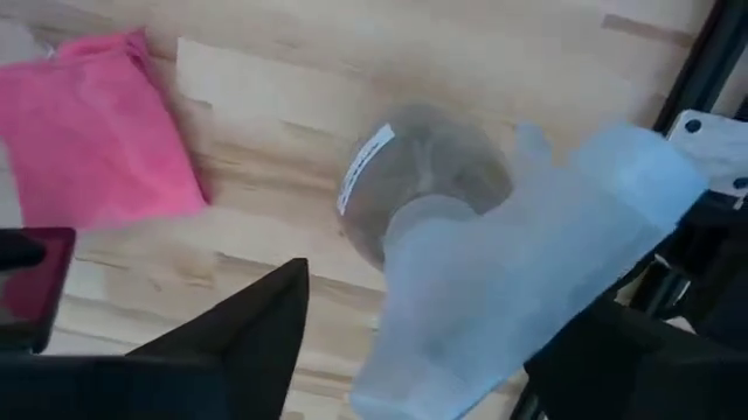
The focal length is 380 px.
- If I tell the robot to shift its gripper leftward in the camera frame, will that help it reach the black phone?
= yes
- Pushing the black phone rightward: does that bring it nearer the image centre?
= yes
